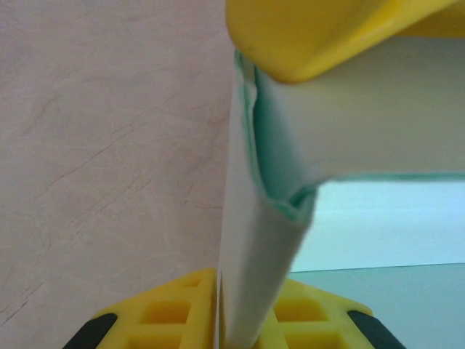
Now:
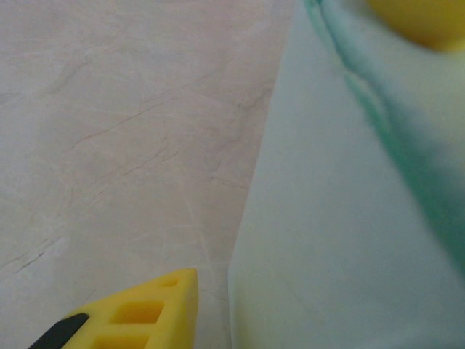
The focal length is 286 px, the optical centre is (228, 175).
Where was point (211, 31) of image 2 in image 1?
[178, 45]
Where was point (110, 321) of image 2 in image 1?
on the gripper
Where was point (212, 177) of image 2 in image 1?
[185, 201]
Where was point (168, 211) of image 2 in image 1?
[145, 243]
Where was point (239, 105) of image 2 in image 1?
[209, 121]
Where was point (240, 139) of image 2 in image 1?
[211, 157]
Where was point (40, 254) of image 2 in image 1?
[23, 304]
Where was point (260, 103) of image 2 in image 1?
[230, 116]
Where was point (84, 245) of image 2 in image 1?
[65, 288]
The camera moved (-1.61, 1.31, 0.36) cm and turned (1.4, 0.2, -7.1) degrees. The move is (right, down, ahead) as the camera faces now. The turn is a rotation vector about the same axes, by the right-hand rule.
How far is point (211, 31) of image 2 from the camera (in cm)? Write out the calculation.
Same point in image 1: (178, 45)
Lens distortion: small
Corrected for the turn = (178, 45) rotated by (-1.4, -0.2, 7.1) degrees = (193, 48)
Shift in x = 193 − 211 = -18 px
Pixels from centre = 193 − 228 = -35 px
Depth = (focal length × move right − pixels from centre × move ahead) ÷ shift = (286 × (-1.61) − (-35) × 0.36) ÷ (-18) = (-460.46 − (-12.6)) ÷ (-18) = -447.86 ÷ (-18) = 24.9 cm
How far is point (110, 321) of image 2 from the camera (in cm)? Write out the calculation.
Same point in image 1: it moves with the camera, so can't triangulate
Estimated depth ≈ 6.1 cm
